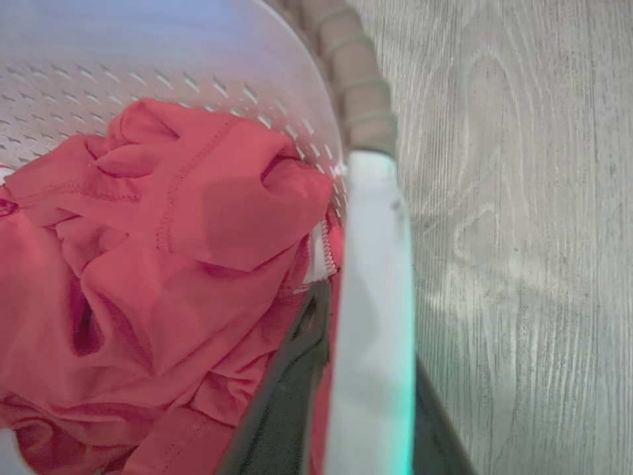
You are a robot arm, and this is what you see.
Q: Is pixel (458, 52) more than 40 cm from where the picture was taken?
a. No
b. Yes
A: a.
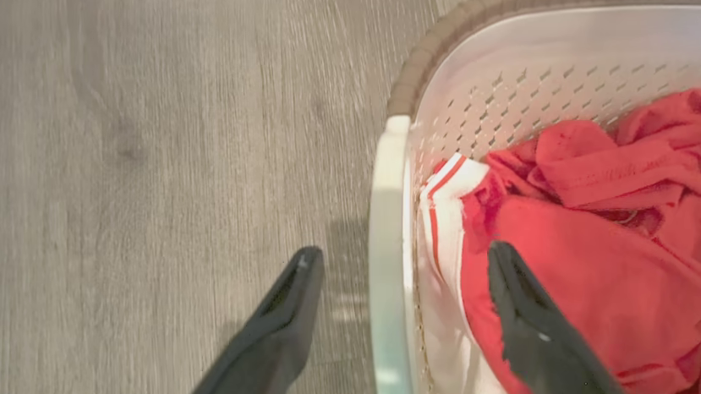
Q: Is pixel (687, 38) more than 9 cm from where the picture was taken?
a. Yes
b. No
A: a.
